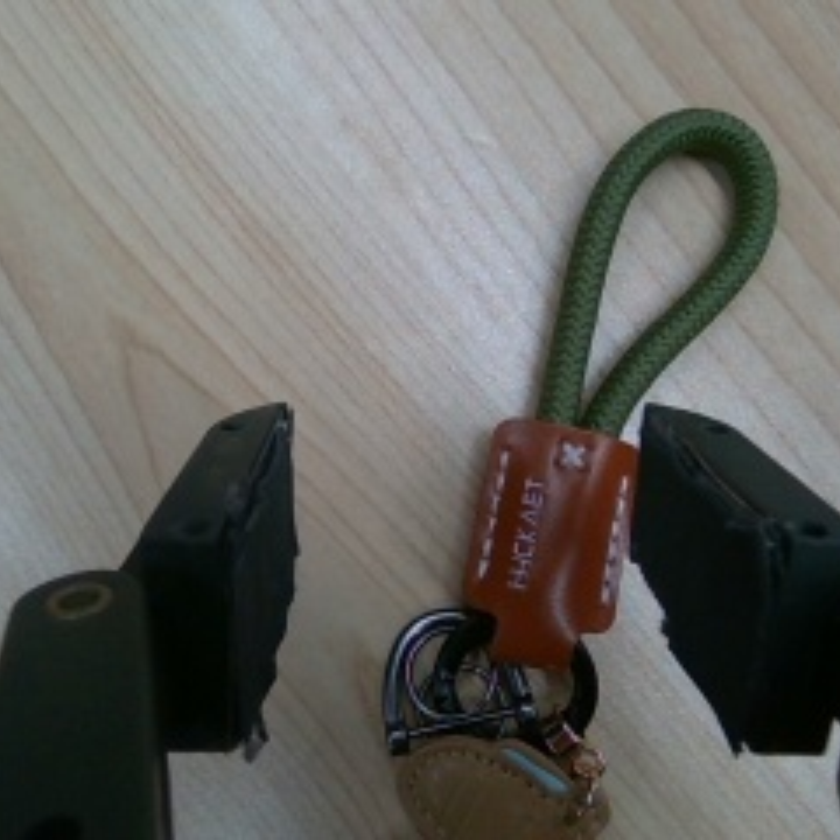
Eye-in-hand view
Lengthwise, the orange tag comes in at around 0.04 m.
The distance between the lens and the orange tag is 0.12 m.
